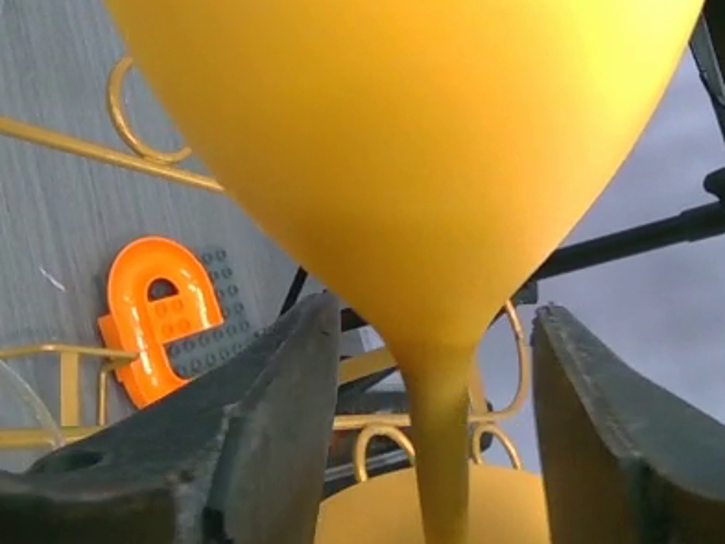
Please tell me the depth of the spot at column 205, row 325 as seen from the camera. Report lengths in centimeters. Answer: 64.4 centimeters
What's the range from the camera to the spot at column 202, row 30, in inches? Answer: 3.3 inches
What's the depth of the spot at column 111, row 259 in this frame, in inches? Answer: 24.6 inches
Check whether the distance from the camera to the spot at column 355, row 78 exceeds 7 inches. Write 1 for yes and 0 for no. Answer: 0
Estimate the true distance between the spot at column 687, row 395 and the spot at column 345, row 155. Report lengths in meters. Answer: 0.674 meters
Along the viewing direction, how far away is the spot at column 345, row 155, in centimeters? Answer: 8.9 centimeters
